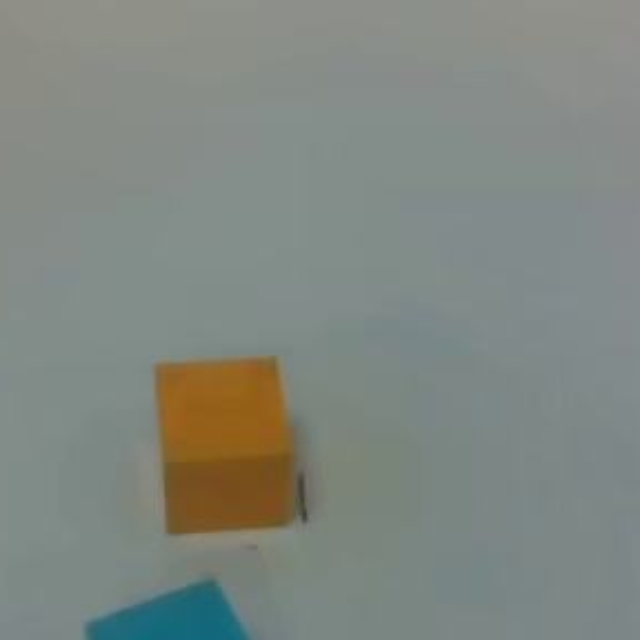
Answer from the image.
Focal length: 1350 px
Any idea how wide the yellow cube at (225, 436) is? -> ~4.0cm
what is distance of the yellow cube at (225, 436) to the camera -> ~41.9cm
